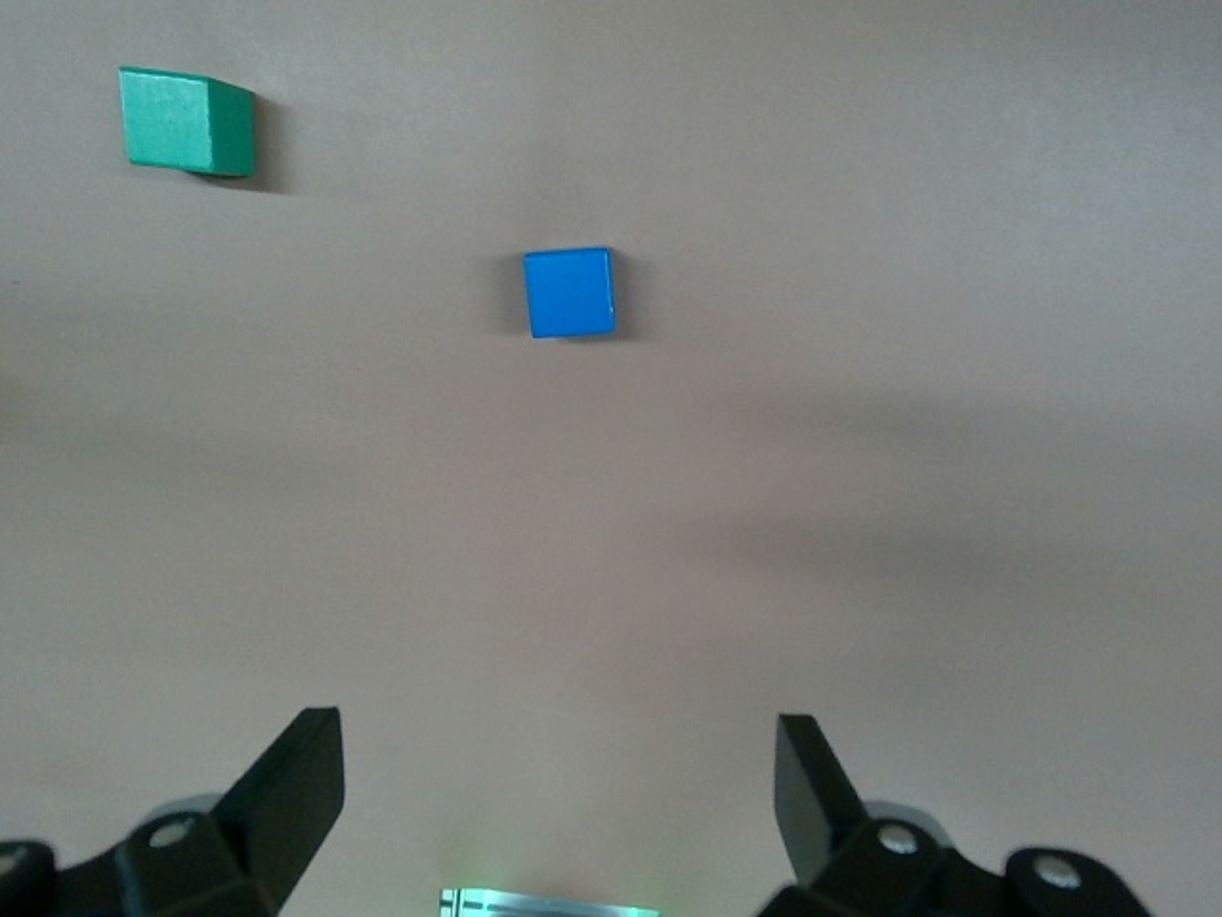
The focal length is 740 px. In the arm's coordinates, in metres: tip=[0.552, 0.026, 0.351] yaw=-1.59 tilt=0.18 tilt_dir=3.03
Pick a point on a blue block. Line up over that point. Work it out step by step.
Blue block: at (569, 291)
Spot straight below the gripper: (602, 398)
Error right in the image ≈ -0.017 m
Error up in the image ≈ 0.074 m
Image right, in the arm's axes = (cos(yaw), sin(yaw)) = (cos(-1.59), sin(-1.59)) = (-0.019, -1.000)
Image up, in the arm's axes = (-sin(yaw), cos(yaw)) = (1.000, -0.019)
Move = error right × image right + error up × image up = -0.017 × (-0.019, -1.000) + 0.074 × (1.000, -0.019) = (0.074, 0.016) m
Goal = tip + move = (0.552, 0.026) + (0.074, 0.016) = (0.626, 0.042) m
Length of the move = √(0.074² + 0.016²) = 0.076 m
Lined up before moving (within 0.02 m)? 0.076 ≥ 0.02, so no
